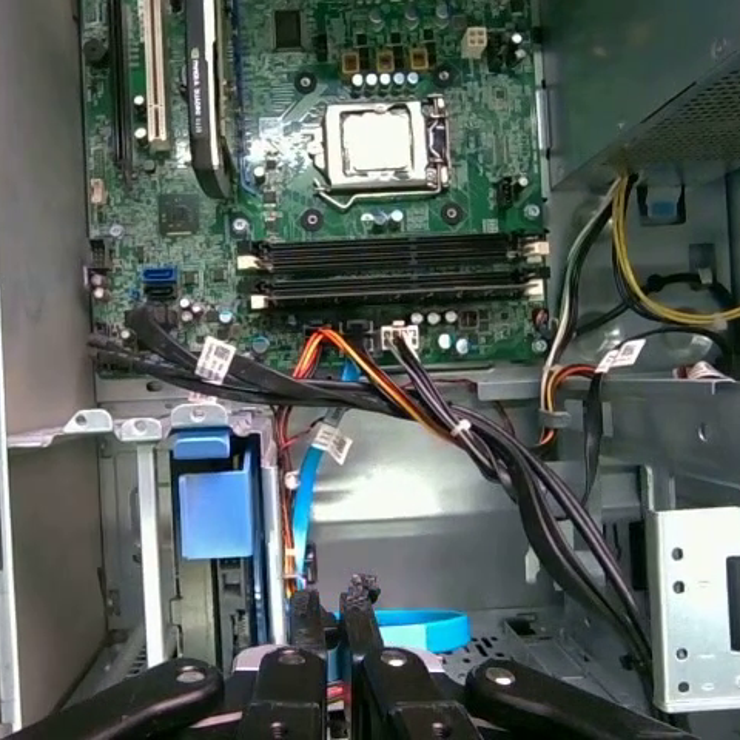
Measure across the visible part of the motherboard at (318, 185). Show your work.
Actual size ≈ 24.2 cm
Opposite edges: (88, 185), (540, 185)
Apparent size = 540 − 88 = 452 px
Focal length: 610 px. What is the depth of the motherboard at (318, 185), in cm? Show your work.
Distance from the camera = focal length × actual size ÷ apparent size = 610 × 24.2 ÷ 452 = 32.7 cm
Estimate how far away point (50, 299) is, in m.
0.266
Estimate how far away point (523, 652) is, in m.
0.300
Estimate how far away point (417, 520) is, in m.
0.344
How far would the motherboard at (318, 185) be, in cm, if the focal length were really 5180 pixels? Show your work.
Distance from the camera = focal length × actual size ÷ apparent size = 5180 × 24.2 ÷ 452 = 277.3 cm
